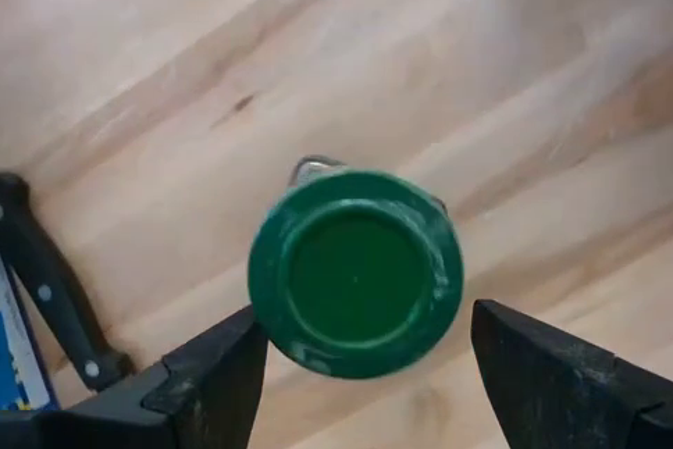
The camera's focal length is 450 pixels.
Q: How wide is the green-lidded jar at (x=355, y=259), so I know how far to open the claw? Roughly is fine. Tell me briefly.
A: Close to 4 centimetres.
